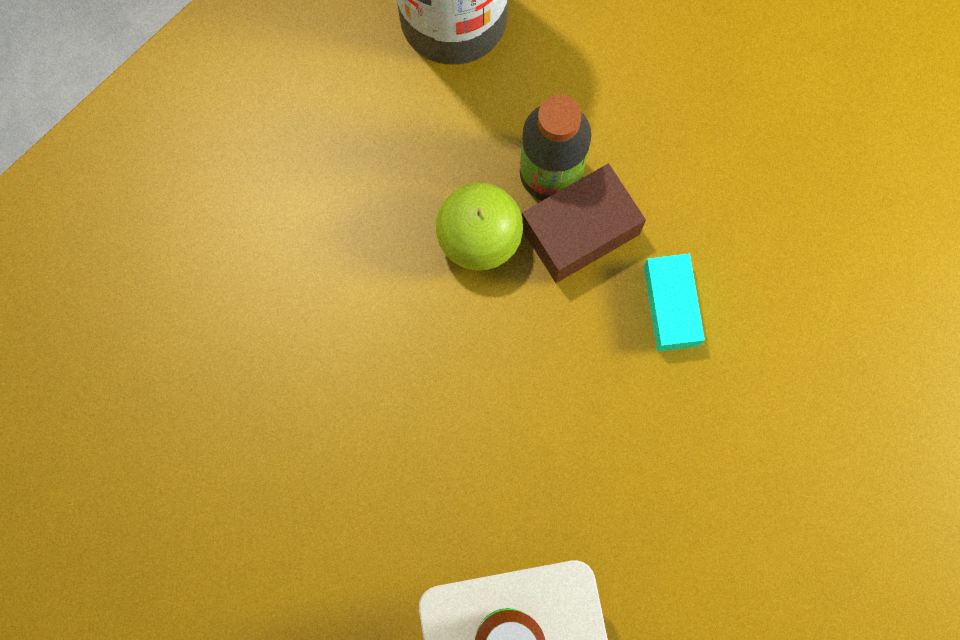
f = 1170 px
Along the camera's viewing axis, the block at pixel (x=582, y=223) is 876 mm out.
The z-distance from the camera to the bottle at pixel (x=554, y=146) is 829 mm.
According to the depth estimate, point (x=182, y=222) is 917 mm from the camera.
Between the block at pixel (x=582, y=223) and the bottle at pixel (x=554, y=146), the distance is 73 mm.
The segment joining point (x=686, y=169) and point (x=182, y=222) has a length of 399 mm.
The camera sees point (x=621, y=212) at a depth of 877 mm.
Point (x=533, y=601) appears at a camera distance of 777 mm.
